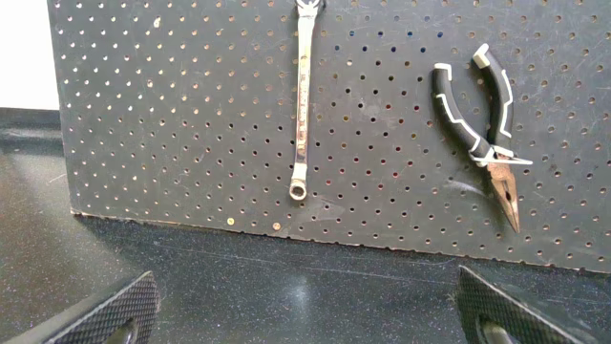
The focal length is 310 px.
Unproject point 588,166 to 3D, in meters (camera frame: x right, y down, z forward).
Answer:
(0.260, -0.006, 0.275)

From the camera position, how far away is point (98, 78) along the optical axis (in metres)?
0.333

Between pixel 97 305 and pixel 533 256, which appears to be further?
pixel 533 256

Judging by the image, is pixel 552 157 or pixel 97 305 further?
pixel 552 157

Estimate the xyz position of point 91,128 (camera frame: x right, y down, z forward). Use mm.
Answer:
(-236, -51, 350)

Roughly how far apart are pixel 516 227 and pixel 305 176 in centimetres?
20.8

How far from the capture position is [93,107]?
13.50 inches

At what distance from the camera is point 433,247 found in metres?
0.318

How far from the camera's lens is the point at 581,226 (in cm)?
28.8

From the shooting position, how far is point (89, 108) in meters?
0.344

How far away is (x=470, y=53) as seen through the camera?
269 millimetres

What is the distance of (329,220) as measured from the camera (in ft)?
1.083

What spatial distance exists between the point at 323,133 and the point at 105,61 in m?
0.244

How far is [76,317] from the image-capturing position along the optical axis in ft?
0.227

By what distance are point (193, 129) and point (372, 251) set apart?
0.751 feet

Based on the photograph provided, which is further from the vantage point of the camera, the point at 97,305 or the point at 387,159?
the point at 387,159

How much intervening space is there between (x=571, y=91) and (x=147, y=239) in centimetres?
43.2

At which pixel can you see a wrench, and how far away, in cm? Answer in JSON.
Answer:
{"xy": [303, 96], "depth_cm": 29.3}
